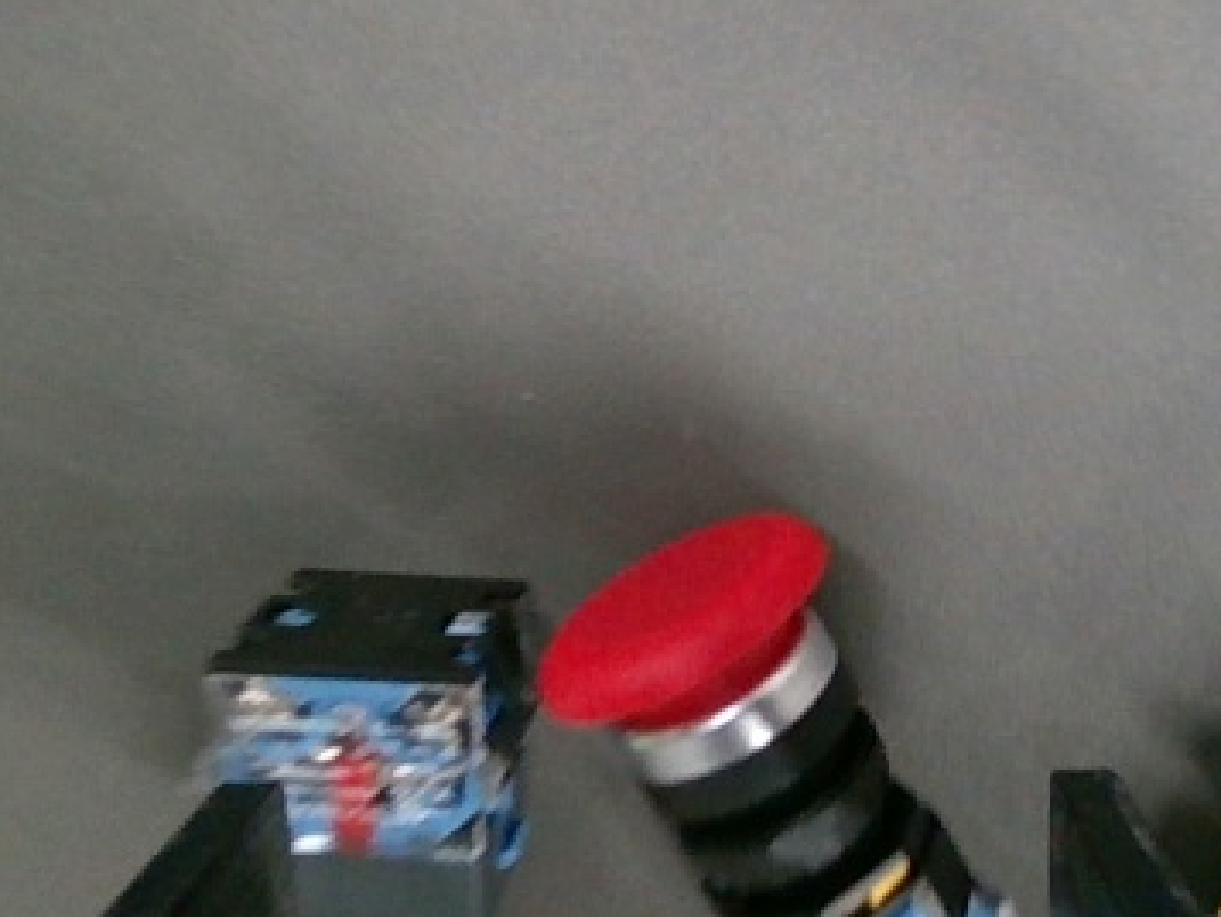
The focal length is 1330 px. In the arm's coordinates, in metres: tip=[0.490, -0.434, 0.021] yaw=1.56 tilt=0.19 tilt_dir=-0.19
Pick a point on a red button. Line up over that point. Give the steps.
Red button: pixel (699, 621)
Going straight down, the gripper lands at: (676, 865)
Error right in the image ~ 0.005 m
Error up in the image ~ 0.037 m
Image right, in the arm's axes = (cos(yaw), sin(yaw)) = (cos(1.56), sin(1.56)) = (0.011, 1.000)
Image up, in the arm's axes = (-sin(yaw), cos(yaw)) = (-1.000, 0.011)
Move = error right * image right + error up * image up = 0.005 * (0.011, 1.000) + 0.037 * (-1.000, 0.011) = (-0.037, 0.005) m
New position = tip + move = (0.490, -0.434) + (-0.037, 0.005) = (0.453, -0.429) m
Length of the move = sqrt((-0.037)**2 + 0.005**2) = 0.037 m
Lined up to begin with (within 0.02 m)? 0.037 >= 0.02, so no
